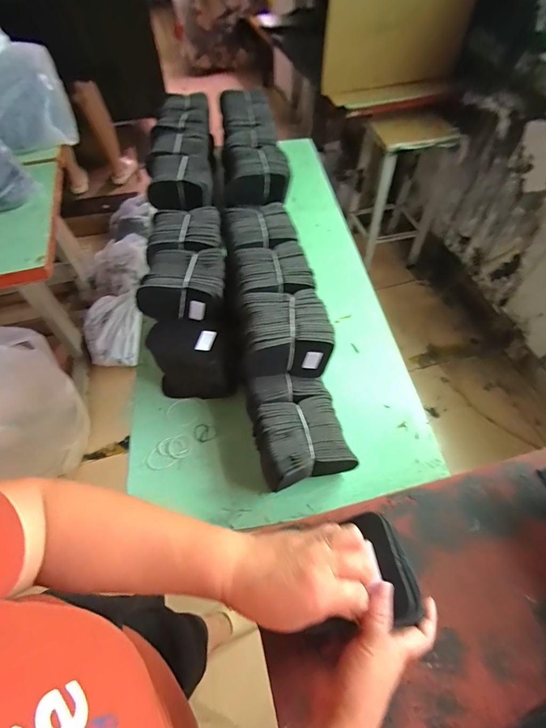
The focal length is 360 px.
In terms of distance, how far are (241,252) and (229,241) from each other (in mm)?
40

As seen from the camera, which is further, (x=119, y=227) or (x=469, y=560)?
(x=119, y=227)

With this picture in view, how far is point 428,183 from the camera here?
1.648 metres

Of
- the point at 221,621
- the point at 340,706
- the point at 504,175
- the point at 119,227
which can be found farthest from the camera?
the point at 119,227

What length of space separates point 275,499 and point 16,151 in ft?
4.362

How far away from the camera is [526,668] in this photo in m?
0.390

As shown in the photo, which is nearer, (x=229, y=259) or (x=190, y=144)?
(x=229, y=259)

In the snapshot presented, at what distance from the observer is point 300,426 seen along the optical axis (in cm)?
54.9

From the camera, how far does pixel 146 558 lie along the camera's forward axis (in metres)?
0.313

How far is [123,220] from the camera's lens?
1853 mm

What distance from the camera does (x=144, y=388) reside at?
67.3cm

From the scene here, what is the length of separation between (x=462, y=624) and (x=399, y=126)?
1603mm

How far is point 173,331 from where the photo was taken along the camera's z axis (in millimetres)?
623

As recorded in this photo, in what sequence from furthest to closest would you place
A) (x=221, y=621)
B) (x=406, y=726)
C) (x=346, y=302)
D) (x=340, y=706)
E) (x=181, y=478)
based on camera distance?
(x=221, y=621) > (x=346, y=302) > (x=181, y=478) > (x=406, y=726) > (x=340, y=706)

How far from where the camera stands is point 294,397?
0.580 m

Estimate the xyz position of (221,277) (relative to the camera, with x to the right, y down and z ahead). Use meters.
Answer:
(-0.090, -0.151, 0.627)

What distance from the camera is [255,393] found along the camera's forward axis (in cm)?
57.0

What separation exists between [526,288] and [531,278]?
0.045 metres

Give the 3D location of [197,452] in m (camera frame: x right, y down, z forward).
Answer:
(-0.130, 0.152, 0.614)

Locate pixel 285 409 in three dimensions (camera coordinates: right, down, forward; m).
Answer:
(0.020, 0.071, 0.563)

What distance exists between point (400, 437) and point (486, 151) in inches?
55.35

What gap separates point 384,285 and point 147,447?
1635 millimetres

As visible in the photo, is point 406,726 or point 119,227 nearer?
point 406,726
